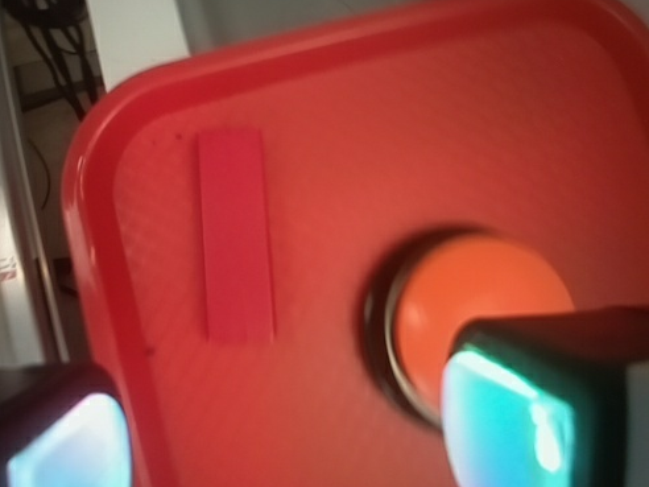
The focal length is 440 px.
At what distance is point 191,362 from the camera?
180 millimetres

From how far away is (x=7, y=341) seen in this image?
6.27 inches

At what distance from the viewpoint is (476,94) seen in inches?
8.30

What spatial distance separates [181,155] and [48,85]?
0.076 meters

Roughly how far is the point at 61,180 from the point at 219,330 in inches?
3.66

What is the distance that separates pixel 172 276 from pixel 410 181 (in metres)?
0.115

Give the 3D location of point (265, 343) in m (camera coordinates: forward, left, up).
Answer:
(0.184, 0.025, -0.042)

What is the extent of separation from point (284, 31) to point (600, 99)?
0.163 metres

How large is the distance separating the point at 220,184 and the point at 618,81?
0.683 ft

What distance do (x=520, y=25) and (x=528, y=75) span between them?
0.027m

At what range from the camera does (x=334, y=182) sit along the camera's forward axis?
0.197 metres

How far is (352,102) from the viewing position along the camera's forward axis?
0.204m

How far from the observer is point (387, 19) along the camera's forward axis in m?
0.195

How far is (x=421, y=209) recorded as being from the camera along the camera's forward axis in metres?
0.200

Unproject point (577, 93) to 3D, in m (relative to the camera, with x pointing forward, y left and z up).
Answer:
(0.217, -0.127, 0.075)

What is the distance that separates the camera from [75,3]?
0.655 feet

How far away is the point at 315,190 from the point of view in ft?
0.643

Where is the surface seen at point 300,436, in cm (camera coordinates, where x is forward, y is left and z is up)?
(18.1, 1.0, -8.0)
